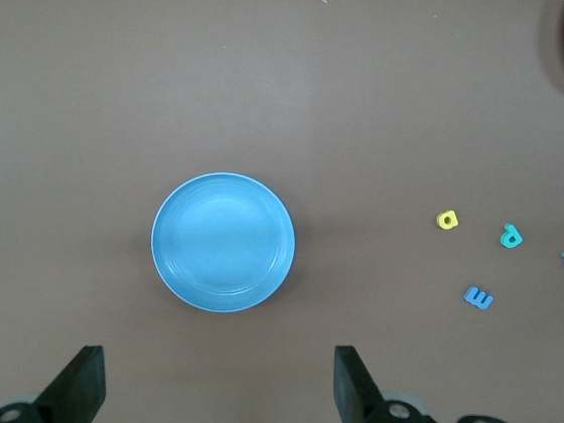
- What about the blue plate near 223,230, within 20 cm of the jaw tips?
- no
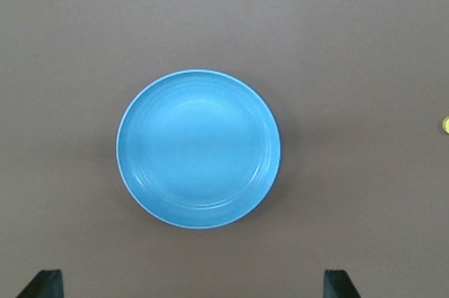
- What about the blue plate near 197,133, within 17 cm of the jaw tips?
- no
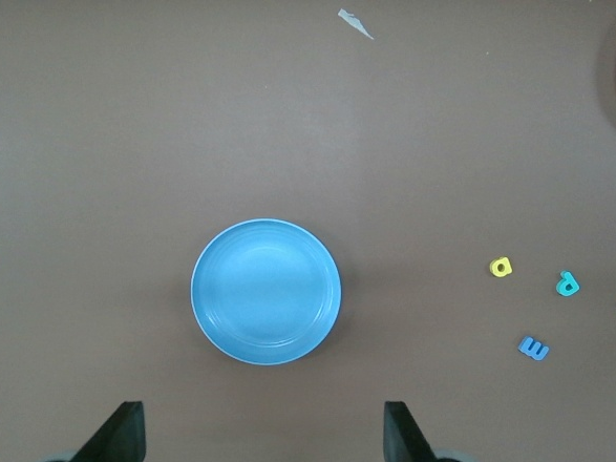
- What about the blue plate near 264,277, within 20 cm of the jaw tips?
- no
